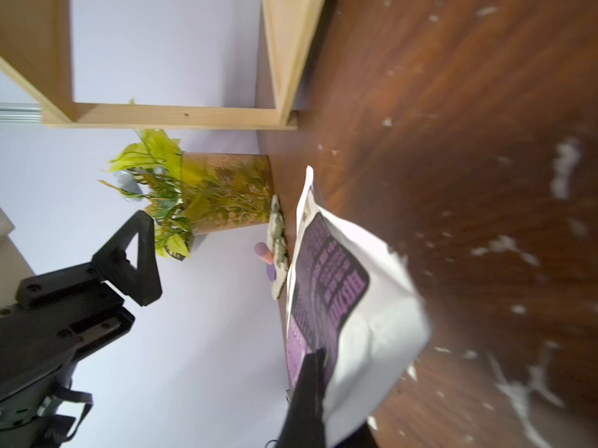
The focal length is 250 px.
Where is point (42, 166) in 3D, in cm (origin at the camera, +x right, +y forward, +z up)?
(-61.6, 63.4, 12.8)

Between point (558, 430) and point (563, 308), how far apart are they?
0.034 m

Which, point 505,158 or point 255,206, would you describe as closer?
point 505,158

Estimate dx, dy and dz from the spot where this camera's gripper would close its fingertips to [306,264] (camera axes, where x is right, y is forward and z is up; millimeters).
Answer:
(-1, 23, 34)

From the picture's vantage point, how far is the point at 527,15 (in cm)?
6.5

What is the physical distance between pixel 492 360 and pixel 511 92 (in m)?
0.082

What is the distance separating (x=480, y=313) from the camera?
0.087 metres

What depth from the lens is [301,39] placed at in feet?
0.593

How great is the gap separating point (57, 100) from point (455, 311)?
1.025 ft

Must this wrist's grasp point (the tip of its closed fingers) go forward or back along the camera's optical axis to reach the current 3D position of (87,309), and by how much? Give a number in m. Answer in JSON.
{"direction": "forward", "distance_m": 0.116}

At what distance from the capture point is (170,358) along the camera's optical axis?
626 millimetres

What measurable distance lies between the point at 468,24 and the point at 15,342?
0.286 metres

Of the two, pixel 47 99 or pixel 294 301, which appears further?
pixel 47 99

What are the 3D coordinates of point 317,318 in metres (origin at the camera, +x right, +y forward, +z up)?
(0.007, 0.096, -0.034)

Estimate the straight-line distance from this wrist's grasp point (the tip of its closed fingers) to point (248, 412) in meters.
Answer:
0.689

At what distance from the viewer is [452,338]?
0.330ft

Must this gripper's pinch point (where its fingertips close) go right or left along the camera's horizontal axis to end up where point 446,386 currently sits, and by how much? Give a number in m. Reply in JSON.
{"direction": "right", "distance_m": 0.059}

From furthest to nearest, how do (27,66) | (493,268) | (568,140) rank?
1. (27,66)
2. (493,268)
3. (568,140)

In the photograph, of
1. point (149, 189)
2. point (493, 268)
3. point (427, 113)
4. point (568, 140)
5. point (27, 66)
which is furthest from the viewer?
point (149, 189)

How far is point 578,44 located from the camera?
0.056 metres

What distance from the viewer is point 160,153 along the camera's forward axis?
1.554 ft

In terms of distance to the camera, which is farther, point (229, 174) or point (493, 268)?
point (229, 174)

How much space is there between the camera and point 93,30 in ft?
1.691

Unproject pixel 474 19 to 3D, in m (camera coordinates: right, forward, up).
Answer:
(0.057, 0.078, 0.061)

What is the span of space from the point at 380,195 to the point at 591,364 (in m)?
0.098

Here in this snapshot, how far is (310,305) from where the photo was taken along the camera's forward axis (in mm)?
103
